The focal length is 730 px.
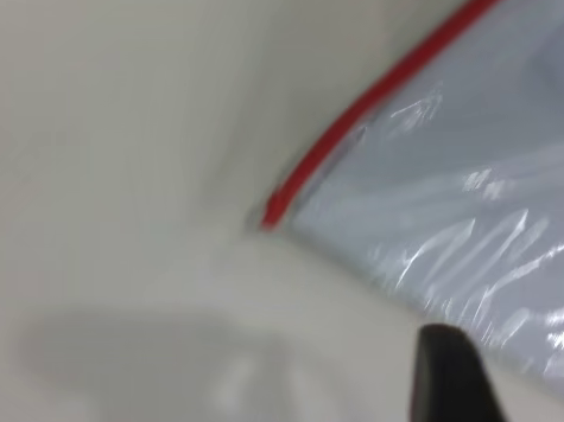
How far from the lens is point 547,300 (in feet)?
1.19

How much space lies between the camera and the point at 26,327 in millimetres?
338

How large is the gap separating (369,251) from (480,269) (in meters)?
0.06

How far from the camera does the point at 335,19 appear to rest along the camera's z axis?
0.36m

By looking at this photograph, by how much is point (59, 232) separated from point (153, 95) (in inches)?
3.17

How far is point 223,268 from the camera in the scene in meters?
0.35

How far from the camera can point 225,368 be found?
0.35 meters

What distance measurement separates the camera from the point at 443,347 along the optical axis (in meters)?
0.11

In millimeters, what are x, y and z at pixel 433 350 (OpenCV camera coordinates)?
(23, 22, 113)

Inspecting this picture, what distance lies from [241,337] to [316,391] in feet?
0.15

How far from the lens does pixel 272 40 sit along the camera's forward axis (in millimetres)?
358

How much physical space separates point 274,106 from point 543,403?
0.20 m

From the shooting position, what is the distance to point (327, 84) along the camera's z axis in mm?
359

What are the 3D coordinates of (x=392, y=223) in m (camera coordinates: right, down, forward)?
(0.055, 0.006, 0.363)

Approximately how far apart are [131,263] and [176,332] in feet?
0.13

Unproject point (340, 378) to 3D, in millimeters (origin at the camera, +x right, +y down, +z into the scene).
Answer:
(29, 83, 357)

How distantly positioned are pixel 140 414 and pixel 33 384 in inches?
1.99

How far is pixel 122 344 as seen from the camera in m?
0.34
